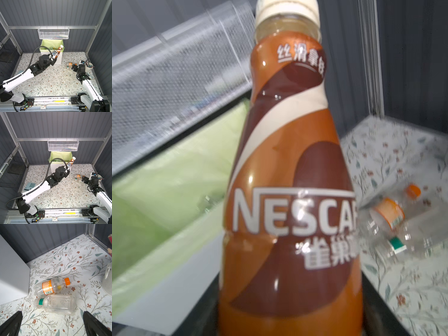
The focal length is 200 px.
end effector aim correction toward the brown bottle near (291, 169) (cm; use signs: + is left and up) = (-0.1, 5.6)
